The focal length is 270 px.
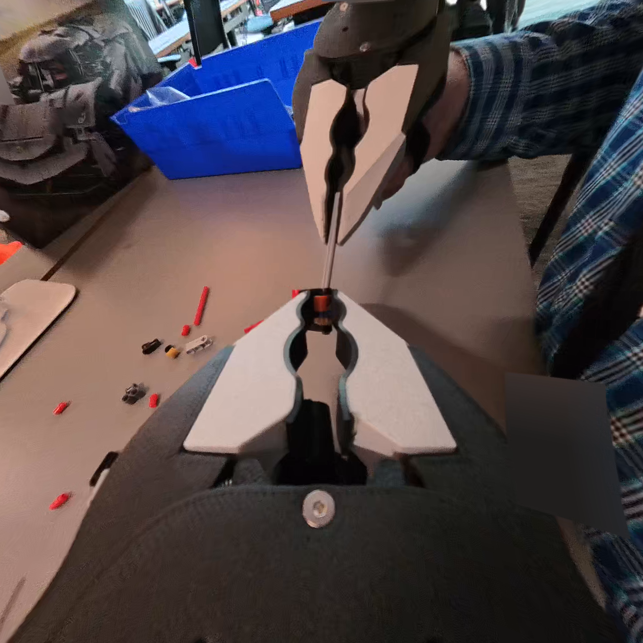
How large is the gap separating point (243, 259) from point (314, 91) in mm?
171

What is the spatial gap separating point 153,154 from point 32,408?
15.41 inches

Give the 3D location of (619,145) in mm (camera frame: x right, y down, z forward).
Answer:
(143, -85, 130)

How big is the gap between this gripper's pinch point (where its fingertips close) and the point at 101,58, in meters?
0.60

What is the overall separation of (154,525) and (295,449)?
12.5 cm

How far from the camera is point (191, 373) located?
229 mm

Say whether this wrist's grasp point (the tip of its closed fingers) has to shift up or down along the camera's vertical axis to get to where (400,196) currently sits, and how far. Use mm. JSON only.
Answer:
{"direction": "up", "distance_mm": 119}

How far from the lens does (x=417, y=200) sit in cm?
27.7

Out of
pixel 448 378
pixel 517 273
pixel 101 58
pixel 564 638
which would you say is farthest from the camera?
pixel 101 58

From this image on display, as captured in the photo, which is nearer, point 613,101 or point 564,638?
point 564,638

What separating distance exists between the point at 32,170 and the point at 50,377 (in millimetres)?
365

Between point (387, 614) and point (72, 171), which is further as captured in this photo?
point (72, 171)

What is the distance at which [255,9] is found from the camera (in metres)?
3.21

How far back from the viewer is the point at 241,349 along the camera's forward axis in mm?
93

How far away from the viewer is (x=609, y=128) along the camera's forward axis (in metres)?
0.23

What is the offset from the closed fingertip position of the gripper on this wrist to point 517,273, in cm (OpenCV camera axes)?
(14.6, -2.1, 5.0)

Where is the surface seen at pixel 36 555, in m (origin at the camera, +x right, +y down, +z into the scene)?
(-0.188, 0.154, 0.178)

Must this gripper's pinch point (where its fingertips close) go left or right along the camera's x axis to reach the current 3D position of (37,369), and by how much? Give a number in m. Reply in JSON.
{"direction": "left", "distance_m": 0.297}

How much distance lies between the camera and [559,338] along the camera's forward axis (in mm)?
141

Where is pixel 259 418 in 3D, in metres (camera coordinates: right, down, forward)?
(-0.016, 0.025, 0.070)

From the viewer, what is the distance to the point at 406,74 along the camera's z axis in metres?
0.14

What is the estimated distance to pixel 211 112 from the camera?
33.7cm

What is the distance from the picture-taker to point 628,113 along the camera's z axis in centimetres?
13.6

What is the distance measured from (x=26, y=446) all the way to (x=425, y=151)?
0.39 meters

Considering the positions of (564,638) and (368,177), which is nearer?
(564,638)

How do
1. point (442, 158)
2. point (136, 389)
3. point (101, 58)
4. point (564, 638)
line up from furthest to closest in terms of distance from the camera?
1. point (101, 58)
2. point (442, 158)
3. point (136, 389)
4. point (564, 638)

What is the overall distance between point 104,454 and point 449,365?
0.864 ft
